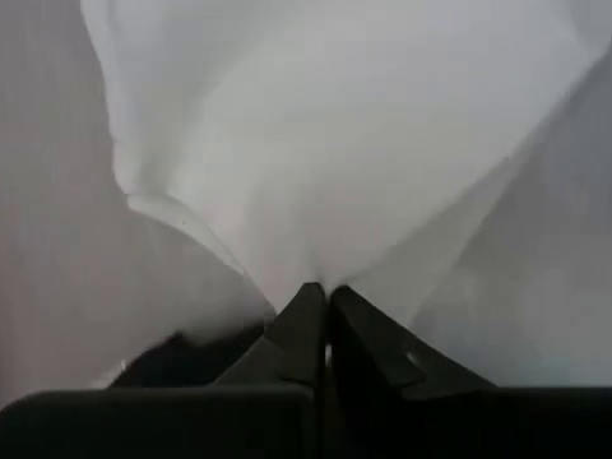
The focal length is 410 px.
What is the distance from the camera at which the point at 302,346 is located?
7.0 cm

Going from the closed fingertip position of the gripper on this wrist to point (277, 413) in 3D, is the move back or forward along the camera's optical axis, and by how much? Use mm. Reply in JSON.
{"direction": "back", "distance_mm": 75}

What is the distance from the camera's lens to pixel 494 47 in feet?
0.428

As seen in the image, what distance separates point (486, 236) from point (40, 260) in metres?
0.244

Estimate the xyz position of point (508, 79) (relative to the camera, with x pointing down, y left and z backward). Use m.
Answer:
(-0.047, -0.063, -0.131)

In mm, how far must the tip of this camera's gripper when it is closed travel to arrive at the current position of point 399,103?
74

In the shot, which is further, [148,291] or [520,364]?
[148,291]

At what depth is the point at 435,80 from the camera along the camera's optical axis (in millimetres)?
136

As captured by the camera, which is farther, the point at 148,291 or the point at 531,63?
the point at 148,291

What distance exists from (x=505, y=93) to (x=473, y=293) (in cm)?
6.9

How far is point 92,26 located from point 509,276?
0.202m

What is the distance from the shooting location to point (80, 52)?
20.0 cm

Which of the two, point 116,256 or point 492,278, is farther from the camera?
point 116,256

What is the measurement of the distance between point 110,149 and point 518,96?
0.592 feet

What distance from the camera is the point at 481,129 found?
136 millimetres

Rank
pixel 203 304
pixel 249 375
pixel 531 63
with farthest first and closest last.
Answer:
pixel 203 304 > pixel 531 63 > pixel 249 375

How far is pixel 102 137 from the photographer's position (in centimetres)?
20.4

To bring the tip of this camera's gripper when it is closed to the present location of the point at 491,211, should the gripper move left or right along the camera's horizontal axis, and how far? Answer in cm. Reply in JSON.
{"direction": "right", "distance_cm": 5.8}

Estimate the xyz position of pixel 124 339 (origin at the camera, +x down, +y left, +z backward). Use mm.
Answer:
(62, 102, -226)

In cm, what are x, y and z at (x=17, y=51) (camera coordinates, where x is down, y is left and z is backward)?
(-9.7, 15.7, -21.6)

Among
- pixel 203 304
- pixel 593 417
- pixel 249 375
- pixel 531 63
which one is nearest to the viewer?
pixel 593 417

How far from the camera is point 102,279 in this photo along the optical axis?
8.81 inches

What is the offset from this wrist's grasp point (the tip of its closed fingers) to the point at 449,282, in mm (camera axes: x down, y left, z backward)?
(0, -48, -45)

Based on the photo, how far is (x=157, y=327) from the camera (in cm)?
21.5

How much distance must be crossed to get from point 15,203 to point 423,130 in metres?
0.238

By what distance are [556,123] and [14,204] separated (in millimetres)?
278

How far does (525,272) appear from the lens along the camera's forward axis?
14.5 centimetres
